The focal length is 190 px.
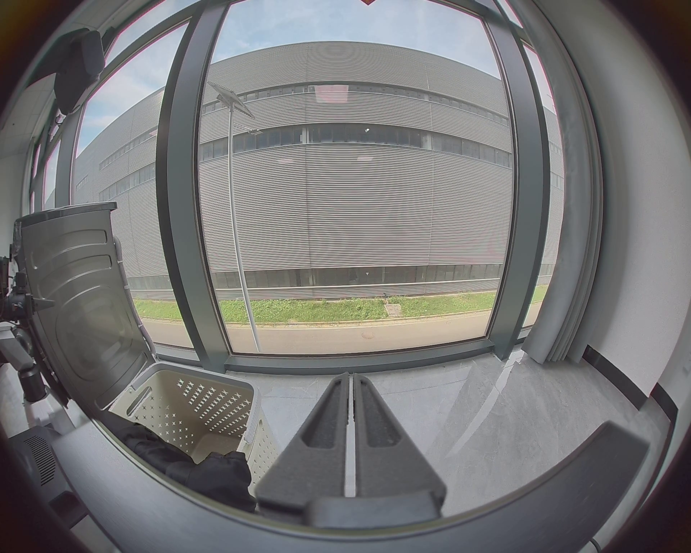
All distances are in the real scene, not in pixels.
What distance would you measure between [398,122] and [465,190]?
14.98 inches

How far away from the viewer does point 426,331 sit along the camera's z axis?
2.853 feet

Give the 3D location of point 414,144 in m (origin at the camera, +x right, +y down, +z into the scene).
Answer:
(0.254, -0.498, 0.587)

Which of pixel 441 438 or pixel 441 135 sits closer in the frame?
pixel 441 438

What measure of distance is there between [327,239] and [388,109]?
55.2 centimetres

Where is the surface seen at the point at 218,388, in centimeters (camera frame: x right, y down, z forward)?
(-31.9, 28.0, 36.9)

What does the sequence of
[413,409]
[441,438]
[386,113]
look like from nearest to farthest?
[441,438], [386,113], [413,409]

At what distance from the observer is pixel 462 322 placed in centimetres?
87.3

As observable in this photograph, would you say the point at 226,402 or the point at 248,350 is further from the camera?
the point at 248,350

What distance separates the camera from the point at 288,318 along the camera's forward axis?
0.794 meters

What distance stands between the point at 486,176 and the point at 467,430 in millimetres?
1018

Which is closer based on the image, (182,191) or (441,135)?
(182,191)

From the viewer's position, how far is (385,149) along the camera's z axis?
0.592 m

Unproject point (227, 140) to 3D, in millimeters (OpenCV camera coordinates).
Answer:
(-452, -520, 536)

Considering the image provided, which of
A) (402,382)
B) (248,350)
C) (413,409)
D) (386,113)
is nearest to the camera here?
(386,113)

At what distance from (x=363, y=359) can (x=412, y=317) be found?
0.999ft

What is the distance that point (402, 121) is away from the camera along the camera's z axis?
0.554 metres

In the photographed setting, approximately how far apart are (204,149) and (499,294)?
59.84 inches

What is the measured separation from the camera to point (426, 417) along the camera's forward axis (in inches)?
22.19

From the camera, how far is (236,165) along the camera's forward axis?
57.3 cm

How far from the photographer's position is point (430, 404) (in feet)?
2.026

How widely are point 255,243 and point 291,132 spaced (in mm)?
437

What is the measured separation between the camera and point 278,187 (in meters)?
0.616
